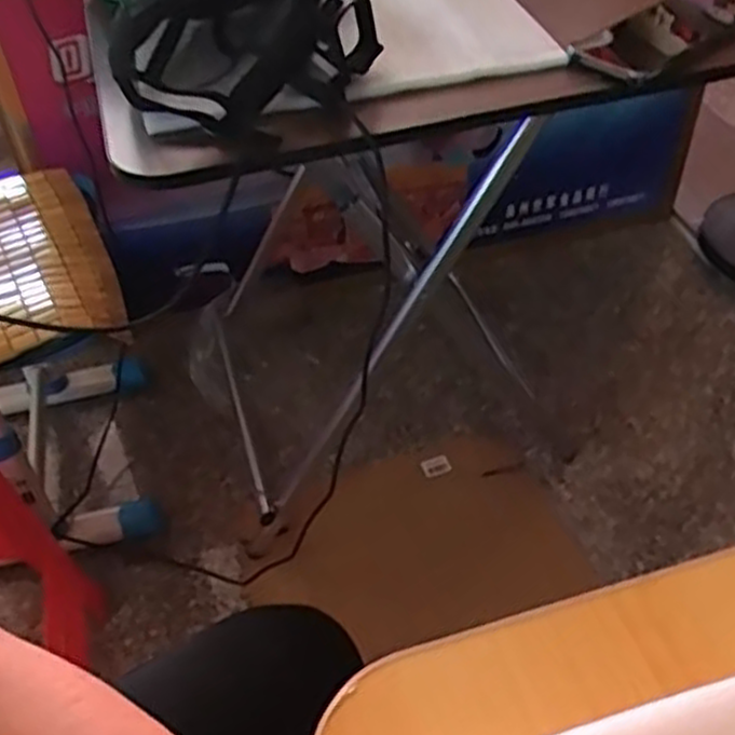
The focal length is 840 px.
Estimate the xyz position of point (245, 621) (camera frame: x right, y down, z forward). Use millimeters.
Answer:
(-92, 190, 632)

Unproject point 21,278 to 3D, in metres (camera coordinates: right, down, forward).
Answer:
(-0.428, -0.109, 1.014)

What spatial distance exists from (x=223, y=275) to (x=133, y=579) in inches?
21.92

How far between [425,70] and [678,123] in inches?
38.10

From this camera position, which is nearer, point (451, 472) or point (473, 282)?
point (451, 472)

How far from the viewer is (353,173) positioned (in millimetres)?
1194

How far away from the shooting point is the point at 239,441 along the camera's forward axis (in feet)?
4.38

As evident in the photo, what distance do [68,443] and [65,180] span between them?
17.48 inches

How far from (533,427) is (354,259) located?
0.45m

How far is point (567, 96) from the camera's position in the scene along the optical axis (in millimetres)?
731

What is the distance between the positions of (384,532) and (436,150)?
0.64 m

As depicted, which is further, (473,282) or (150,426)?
(473,282)

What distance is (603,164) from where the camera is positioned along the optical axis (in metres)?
1.56

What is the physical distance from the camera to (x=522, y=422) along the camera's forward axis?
1.35 metres

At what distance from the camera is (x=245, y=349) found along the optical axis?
153.6cm

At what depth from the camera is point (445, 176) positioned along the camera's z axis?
4.774 feet

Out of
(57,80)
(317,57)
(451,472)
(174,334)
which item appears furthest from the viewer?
(174,334)

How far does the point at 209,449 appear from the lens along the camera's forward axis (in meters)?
1.33

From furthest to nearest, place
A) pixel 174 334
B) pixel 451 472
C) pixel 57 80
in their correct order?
pixel 174 334 > pixel 451 472 > pixel 57 80

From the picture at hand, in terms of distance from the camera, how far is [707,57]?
73.7 centimetres

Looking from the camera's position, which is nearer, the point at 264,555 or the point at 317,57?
the point at 317,57

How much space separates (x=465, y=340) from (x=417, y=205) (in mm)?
252

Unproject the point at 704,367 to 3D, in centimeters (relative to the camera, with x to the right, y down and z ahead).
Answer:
(56.7, -0.1, 143.2)
